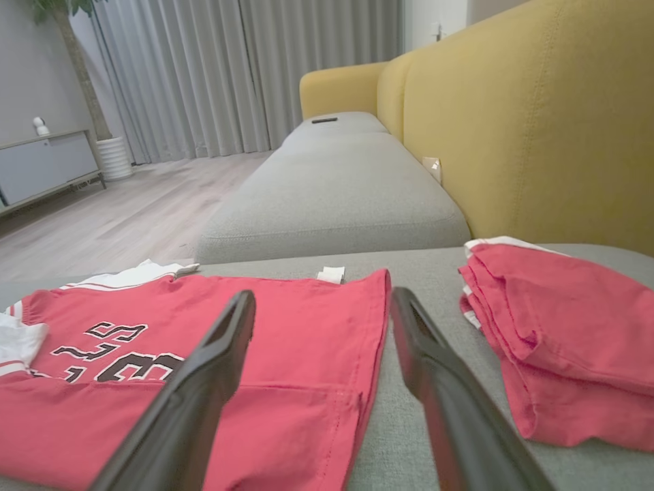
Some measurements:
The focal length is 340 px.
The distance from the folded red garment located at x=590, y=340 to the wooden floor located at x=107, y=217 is 2414 millimetres.
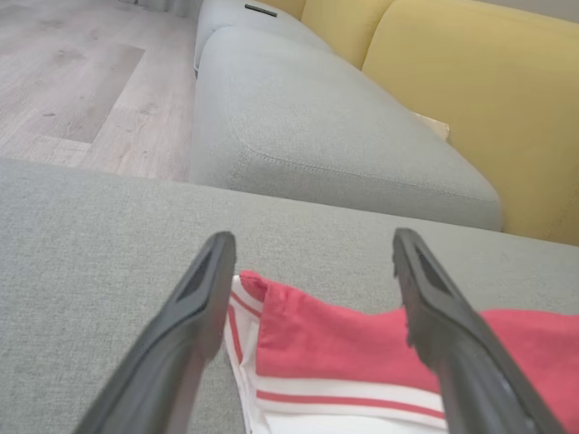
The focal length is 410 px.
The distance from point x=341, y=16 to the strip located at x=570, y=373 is 1926 millimetres.
